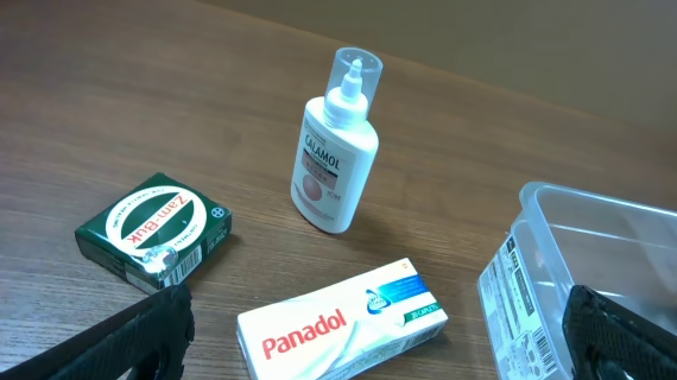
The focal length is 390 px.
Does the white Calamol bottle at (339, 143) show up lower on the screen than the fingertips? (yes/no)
no

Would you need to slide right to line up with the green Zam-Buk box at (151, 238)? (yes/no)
no

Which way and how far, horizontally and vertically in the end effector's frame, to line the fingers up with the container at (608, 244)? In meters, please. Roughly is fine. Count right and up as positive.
(0.16, -0.10)

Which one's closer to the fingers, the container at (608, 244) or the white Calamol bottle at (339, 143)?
white Calamol bottle

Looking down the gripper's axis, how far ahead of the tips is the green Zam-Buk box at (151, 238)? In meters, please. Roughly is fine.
0.12

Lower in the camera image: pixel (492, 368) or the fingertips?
pixel (492, 368)

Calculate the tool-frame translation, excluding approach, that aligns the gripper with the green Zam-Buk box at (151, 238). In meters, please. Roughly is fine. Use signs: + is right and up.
(-0.14, -0.07)

